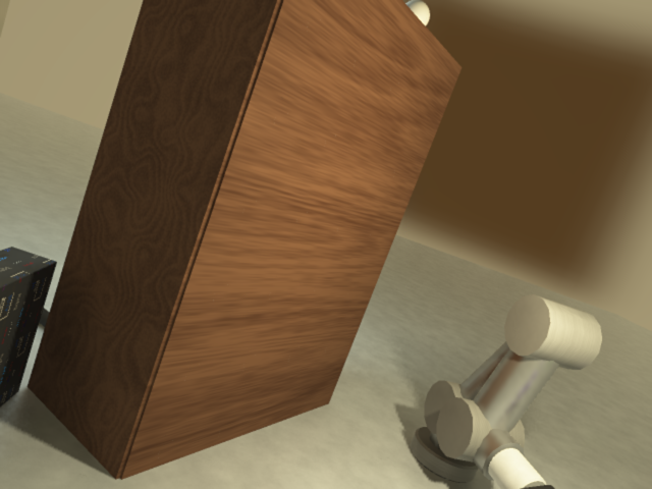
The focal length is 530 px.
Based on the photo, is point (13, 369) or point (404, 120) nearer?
point (13, 369)

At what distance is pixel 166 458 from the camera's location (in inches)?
28.33

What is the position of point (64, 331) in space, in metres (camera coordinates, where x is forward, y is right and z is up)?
(0.735, -0.365, -0.122)

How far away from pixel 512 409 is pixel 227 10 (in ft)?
2.379

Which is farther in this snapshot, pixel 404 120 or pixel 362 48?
pixel 404 120

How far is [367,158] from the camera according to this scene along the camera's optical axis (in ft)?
2.748

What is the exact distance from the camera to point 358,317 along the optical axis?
3.407 ft

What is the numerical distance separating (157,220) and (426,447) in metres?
0.655

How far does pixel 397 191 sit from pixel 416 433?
47.1 cm

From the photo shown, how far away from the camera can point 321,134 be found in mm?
719

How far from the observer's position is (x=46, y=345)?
75.6cm

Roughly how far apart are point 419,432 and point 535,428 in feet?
1.763

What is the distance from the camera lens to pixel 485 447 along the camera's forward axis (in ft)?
2.769

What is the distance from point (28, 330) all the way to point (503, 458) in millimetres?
722

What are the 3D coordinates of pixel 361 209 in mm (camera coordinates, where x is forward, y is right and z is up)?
(884, 59, 59)

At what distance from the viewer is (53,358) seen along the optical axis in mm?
745

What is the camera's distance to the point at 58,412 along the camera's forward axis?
0.730 meters

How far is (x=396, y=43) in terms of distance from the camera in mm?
780

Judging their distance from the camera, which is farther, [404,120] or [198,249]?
[404,120]

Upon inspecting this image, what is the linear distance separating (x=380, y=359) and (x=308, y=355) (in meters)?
0.593

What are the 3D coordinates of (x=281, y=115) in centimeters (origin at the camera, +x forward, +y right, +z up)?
(64.1, -5.4, 15.7)

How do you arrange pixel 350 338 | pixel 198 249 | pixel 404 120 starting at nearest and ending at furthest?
1. pixel 198 249
2. pixel 404 120
3. pixel 350 338

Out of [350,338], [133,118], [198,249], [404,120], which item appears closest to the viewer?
[198,249]
